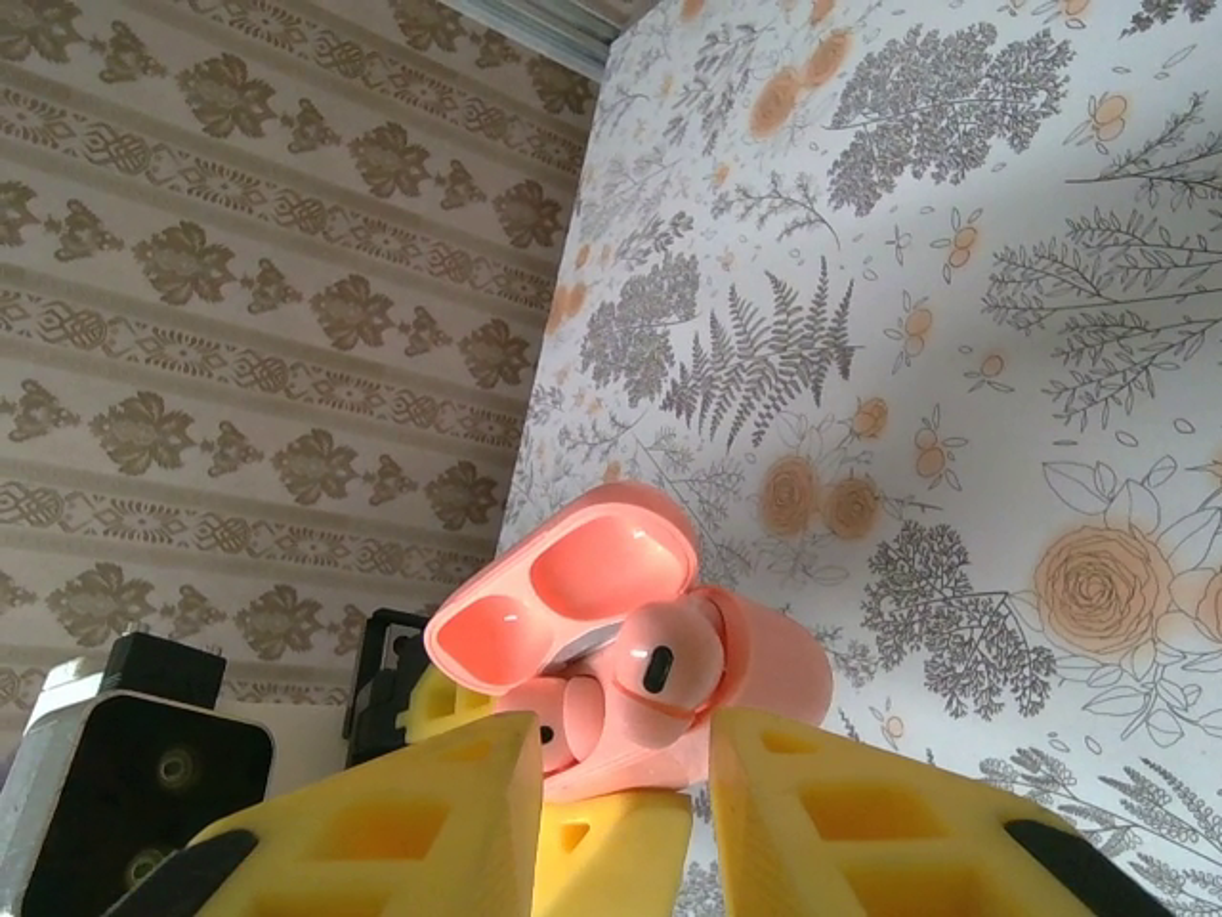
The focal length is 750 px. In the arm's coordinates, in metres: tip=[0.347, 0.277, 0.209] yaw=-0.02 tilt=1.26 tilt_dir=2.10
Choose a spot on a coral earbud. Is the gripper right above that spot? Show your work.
Coral earbud: at (669, 667)
Where the gripper would land: right of the image
Gap right in the image ≈ 0.004 m
Gap up in the image ≈ 0.009 m
Image right, in the arm's axes = (cos(yaw), sin(yaw)) = (cos(-0.02), sin(-0.02)) = (1.000, -0.020)
Image up, in the arm's axes = (-sin(yaw), cos(yaw)) = (0.020, 1.000)
Move = gap right × image right + gap up × image up = 0.004 × (1.000, -0.020) + 0.009 × (0.020, 1.000) = (0.004, 0.009) m
Target = tip + move = (0.347, 0.277) + (0.004, 0.009) = (0.351, 0.286) m
Length of the move = √(0.004² + 0.009²) = 0.010 m
Lined up (within 0.02 m)? 0.010 < 0.02, so yes
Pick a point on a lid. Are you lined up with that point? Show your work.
Lid: at (617, 553)
Where the gripper would land: right of the image
Gap right in the image ≈ -0.007 m
Gap up in the image ≈ 0.029 m
Image right, in the arm's axes = (cos(yaw), sin(yaw)) = (cos(-0.02), sin(-0.02)) = (1.000, -0.020)
Image up, in the arm's axes = (-sin(yaw), cos(yaw)) = (0.020, 1.000)
Move = gap right × image right + gap up × image up = -0.007 × (1.000, -0.020) + 0.029 × (0.020, 1.000) = (-0.006, 0.029) m
Target = tip + move = (0.347, 0.277) + (-0.006, 0.029) = (0.341, 0.306) m
Length of the move = √((-0.006)² + 0.029²) = 0.030 m
Lined up (within 0.02 m)? 0.030 ≥ 0.02, so no
